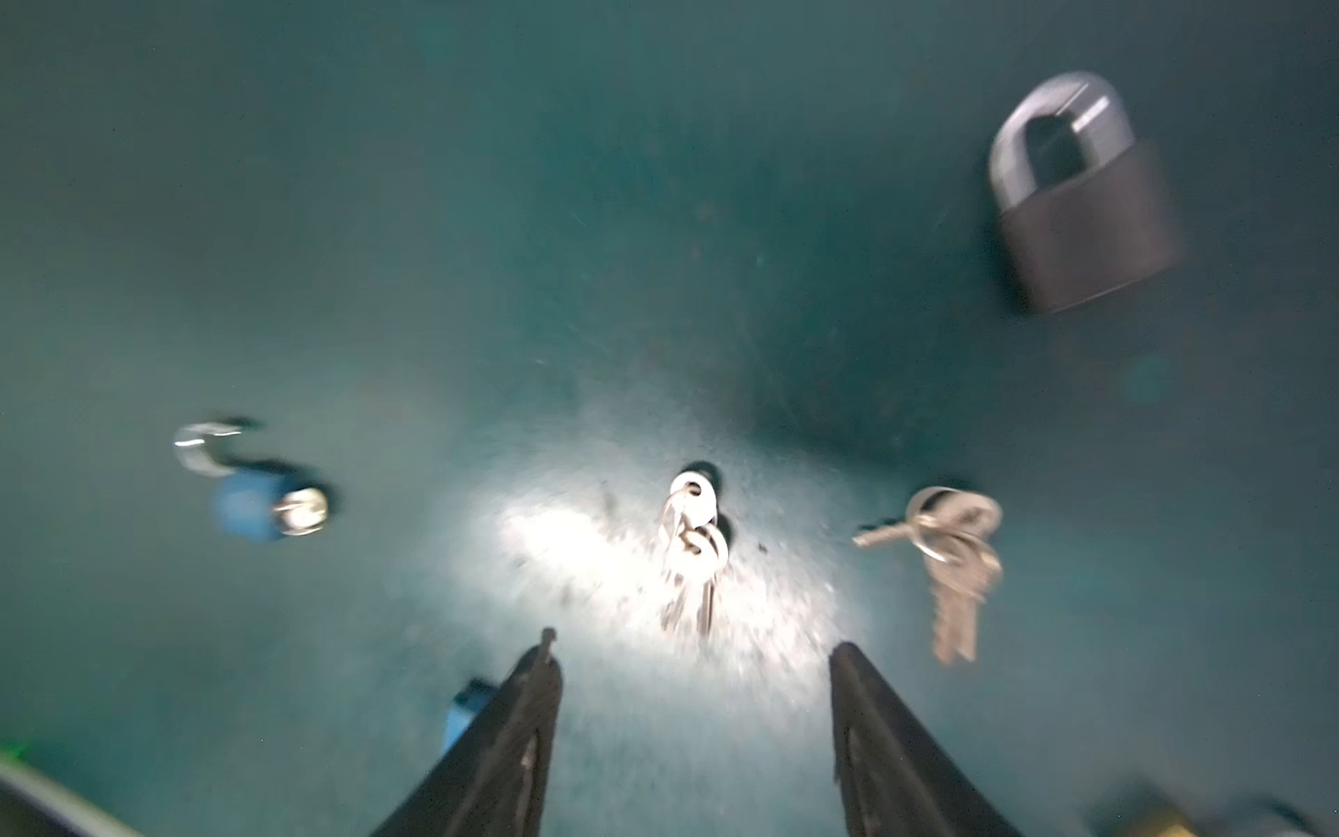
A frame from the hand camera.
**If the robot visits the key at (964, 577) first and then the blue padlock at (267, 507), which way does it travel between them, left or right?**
left

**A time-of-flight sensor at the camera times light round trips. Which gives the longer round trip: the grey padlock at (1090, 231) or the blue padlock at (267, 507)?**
the blue padlock

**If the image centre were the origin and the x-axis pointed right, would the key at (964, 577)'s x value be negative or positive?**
positive

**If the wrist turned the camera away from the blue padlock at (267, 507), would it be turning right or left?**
right

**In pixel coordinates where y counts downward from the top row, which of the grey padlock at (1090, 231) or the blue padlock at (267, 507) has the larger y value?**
the blue padlock

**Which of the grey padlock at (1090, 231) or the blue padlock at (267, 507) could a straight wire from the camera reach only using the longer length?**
the blue padlock

